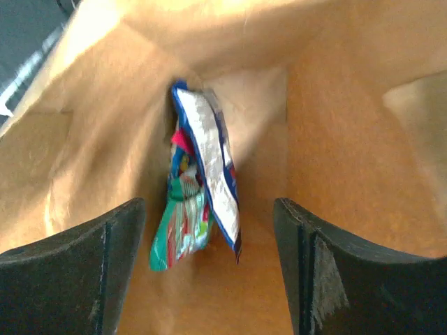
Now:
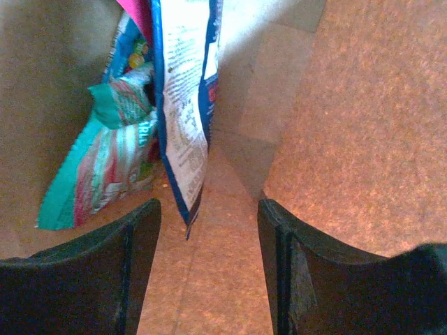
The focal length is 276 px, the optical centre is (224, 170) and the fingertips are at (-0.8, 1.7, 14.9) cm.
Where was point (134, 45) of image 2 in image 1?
[181, 158]
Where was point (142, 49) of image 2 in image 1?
[185, 159]
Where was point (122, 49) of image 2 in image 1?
[175, 162]
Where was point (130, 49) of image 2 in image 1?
[179, 161]
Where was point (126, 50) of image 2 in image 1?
[177, 162]
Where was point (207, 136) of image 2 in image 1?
[235, 198]
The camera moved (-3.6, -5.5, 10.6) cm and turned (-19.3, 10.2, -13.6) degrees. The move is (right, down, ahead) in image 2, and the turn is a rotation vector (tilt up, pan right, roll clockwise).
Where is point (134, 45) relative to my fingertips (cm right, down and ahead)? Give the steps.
Match in image 1: (181, 158)
Lens distortion: small
Corrected for the turn = (181, 158) rotated by (19.3, -10.2, 13.6) degrees = (139, 39)
Shift in y = 39 - 45 = -6 px, too small to triangulate
Depth by eye ≈ 17.5 cm
Right of the camera = (x - centre x) × depth / focal length = (134 - 224) × 17.5 / 276 = -5.7 cm
Down from the camera = (y - centre y) × depth / focal length = (45 - 170) × 17.5 / 276 = -7.9 cm
Offset = (right, down, depth) - fingertips = (-5.7, -7.9, 17.5) - (-0.8, 1.7, 14.9) = (-4.9, -9.6, 2.6) cm
Would closing now pinch that exact spot? no
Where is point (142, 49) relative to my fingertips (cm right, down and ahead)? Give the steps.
Match in image 1: (185, 159)
Lens distortion: small
Corrected for the turn = (185, 159) rotated by (19.3, -10.2, 13.6) degrees = (144, 42)
Shift in y = 42 - 49 = -7 px, too small to triangulate
Depth by eye ≈ 17.5 cm
Right of the camera = (x - centre x) × depth / focal length = (142 - 224) × 17.5 / 276 = -5.2 cm
Down from the camera = (y - centre y) × depth / focal length = (49 - 170) × 17.5 / 276 = -7.7 cm
Offset = (right, down, depth) - fingertips = (-5.2, -7.7, 17.5) - (-0.8, 1.7, 14.9) = (-4.4, -9.4, 2.6) cm
Would closing now pinch that exact spot? no
